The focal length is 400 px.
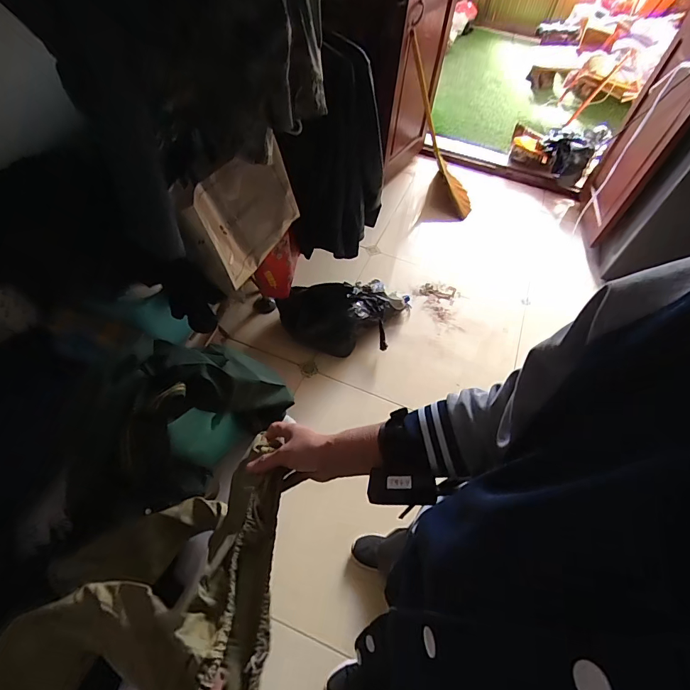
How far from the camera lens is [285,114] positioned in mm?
763

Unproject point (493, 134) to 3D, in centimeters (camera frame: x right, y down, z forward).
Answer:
(92.5, -131.6, 248.8)

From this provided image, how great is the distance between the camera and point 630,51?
204.0cm

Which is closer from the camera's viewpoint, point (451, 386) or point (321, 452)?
point (321, 452)

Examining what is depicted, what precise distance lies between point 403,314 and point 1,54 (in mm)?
1363

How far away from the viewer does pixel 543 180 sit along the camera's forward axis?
2151 mm

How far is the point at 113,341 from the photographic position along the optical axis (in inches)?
39.64

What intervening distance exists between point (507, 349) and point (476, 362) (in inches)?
6.03

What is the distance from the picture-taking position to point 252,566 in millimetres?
441

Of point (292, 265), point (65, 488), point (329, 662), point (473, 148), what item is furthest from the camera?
point (473, 148)

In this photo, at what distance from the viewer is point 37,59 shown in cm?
76.5

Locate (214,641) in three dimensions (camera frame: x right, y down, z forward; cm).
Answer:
(-12.1, 27.5, 37.0)

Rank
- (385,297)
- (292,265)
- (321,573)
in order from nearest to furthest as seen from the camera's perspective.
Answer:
(321,573) → (292,265) → (385,297)

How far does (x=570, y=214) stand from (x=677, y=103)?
30.95 inches

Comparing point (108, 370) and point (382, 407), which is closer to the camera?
point (108, 370)

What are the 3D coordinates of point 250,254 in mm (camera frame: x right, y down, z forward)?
(-270, -260, 1142)

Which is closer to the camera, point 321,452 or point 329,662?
point 321,452

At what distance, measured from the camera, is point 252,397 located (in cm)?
91.3

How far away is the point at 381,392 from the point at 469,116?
6.540 ft

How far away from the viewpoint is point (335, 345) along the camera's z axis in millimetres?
1579

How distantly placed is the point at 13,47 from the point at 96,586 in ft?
3.25

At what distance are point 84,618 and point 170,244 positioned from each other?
2.458 ft

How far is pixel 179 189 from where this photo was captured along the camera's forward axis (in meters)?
0.98
